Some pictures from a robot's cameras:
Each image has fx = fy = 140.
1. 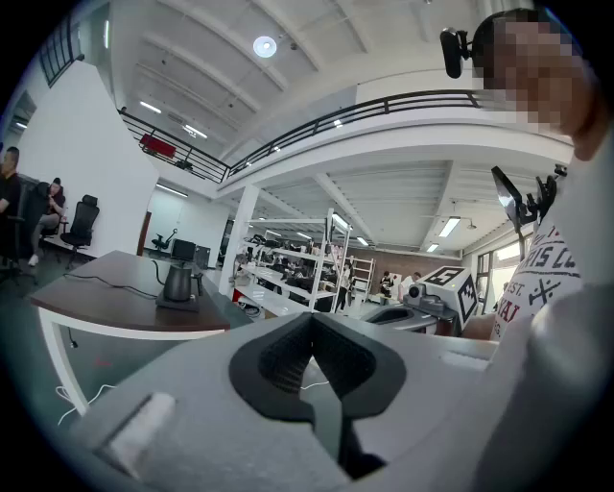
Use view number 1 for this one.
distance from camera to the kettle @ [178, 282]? Close to 0.46 m.
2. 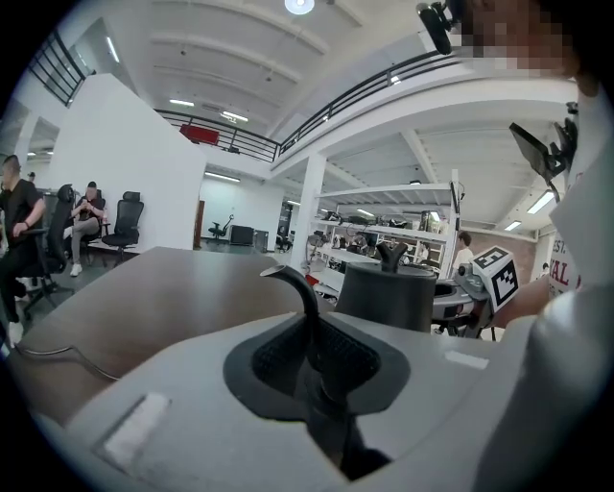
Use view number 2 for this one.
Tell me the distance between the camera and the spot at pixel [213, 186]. About 3.92 m from the camera.
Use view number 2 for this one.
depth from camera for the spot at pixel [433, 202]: Roughly 1.23 m from the viewpoint.
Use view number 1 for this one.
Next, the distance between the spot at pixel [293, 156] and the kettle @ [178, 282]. Around 2.24 m, point to point.
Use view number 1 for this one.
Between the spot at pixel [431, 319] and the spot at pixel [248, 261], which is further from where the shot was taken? It would be the spot at pixel [248, 261].
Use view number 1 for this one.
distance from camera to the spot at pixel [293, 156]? About 2.08 m.
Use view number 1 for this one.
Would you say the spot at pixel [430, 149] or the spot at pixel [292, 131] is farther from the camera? I think the spot at pixel [292, 131].
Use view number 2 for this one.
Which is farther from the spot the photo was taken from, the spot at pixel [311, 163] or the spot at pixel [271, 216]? The spot at pixel [271, 216] is the more distant one.
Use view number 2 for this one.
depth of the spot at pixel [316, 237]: Roughly 2.21 m from the viewpoint.
